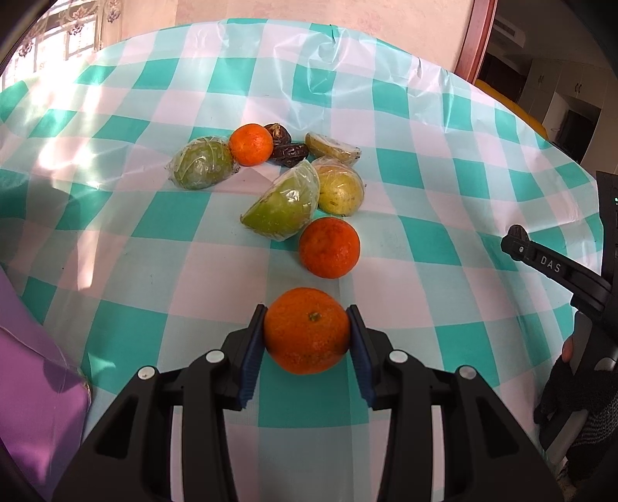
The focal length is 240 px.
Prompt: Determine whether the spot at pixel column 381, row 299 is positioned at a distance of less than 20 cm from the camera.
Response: Yes

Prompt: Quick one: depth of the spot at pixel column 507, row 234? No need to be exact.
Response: 19 cm

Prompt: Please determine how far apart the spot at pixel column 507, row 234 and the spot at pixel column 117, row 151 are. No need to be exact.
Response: 41 cm

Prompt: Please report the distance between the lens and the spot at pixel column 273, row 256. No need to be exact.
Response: 16 cm

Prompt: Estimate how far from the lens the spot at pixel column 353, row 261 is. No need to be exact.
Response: 14 cm

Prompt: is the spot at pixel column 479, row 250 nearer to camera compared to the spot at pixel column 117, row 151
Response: No

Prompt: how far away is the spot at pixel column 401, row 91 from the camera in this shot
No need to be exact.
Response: 26 cm

